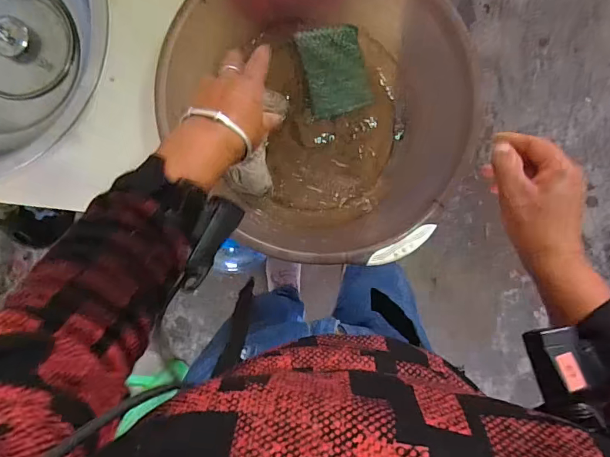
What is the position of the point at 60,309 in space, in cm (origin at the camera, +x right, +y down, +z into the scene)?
(-14.6, 4.9, 25.3)

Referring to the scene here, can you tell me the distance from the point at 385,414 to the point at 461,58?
40.2cm

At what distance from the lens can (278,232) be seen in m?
0.558

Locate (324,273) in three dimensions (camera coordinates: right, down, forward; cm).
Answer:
(5.8, 13.7, 129.3)

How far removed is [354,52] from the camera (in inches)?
21.88

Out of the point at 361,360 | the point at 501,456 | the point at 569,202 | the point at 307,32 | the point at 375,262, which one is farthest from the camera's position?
the point at 307,32

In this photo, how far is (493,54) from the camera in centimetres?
120.7

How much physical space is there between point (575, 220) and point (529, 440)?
21.8 cm

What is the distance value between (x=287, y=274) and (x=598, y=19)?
3.885 ft

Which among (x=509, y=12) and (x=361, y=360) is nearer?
(x=361, y=360)

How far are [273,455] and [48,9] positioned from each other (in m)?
0.632

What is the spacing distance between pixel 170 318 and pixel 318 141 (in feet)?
2.775

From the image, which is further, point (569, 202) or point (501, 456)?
point (569, 202)

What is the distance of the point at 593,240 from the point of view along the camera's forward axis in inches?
50.58

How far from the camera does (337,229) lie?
565 millimetres

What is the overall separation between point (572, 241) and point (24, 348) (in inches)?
15.22

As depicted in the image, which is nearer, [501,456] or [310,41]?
[501,456]

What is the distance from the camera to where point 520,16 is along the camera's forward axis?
1.229 m

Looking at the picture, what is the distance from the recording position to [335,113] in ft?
1.870

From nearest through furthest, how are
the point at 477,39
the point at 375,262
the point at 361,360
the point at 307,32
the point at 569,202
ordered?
the point at 361,360 → the point at 569,202 → the point at 375,262 → the point at 307,32 → the point at 477,39

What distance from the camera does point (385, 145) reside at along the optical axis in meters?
0.574

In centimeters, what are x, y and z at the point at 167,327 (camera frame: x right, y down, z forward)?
(-39.6, 28.4, 121.5)

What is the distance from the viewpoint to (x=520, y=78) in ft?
4.007
